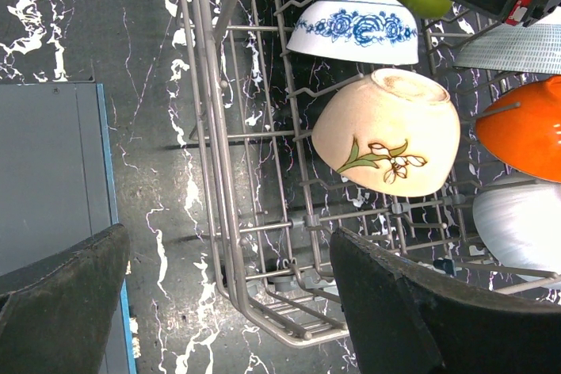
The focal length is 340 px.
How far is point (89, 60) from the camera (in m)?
0.314
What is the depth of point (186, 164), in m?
0.334
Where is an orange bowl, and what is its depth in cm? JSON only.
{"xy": [525, 133], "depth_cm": 30.1}
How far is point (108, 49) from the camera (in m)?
0.320
